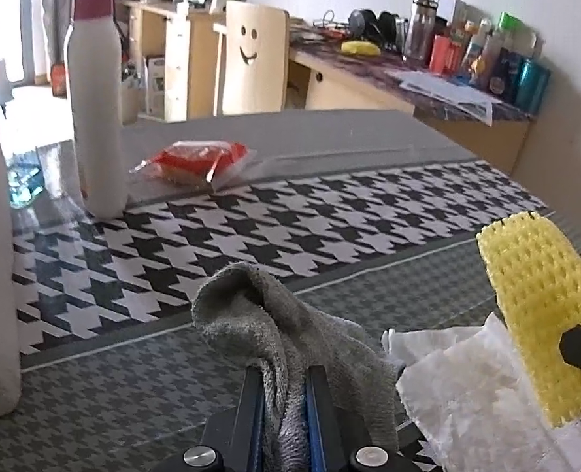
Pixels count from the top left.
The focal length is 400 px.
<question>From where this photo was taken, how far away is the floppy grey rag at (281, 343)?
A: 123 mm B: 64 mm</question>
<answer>A: 123 mm</answer>
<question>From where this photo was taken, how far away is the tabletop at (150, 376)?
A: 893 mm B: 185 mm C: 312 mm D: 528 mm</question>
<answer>B: 185 mm</answer>
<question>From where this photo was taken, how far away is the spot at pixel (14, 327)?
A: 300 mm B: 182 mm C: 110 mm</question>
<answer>B: 182 mm</answer>
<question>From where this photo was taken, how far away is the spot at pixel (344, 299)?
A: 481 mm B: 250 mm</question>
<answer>B: 250 mm</answer>
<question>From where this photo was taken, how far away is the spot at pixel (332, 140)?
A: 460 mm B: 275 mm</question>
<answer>A: 460 mm</answer>
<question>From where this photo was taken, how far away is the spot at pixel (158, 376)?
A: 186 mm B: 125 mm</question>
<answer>A: 186 mm</answer>
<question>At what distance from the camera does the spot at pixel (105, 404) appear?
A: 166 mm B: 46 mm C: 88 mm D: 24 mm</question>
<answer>A: 166 mm</answer>
